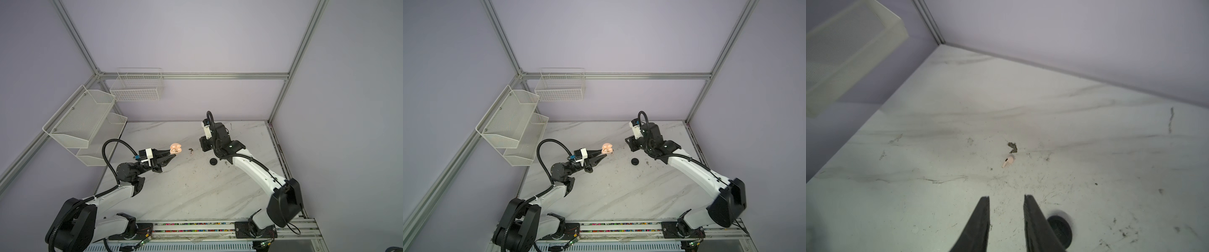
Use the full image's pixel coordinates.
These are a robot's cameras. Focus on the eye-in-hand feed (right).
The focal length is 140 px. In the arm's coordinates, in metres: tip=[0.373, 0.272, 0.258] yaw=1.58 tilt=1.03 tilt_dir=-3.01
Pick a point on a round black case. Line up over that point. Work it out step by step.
Round black case: pixel (1060, 226)
Spot straight below the gripper: (1027, 213)
Gap right in the picture: about 0.059 m
Gap up in the picture: about -0.019 m
Picture right, in the arm's axes = (cos(yaw), sin(yaw)) = (cos(1.58), sin(1.58)) = (-0.009, 1.000)
Picture up, in the arm's axes = (-sin(yaw), cos(yaw)) = (-1.000, -0.009)
Move = gap right * picture right + gap up * picture up = 0.059 * (-0.009, 1.000) + (-0.019) * (-1.000, -0.009) = (0.018, 0.059) m
Goal = tip + move = (0.373, 0.272) + (0.018, 0.059) = (0.391, 0.331) m
Length of the move = sqrt(0.018^2 + 0.059^2) = 0.062 m
Lined up before the move (within 0.02 m)? 0.062 >= 0.02, so no
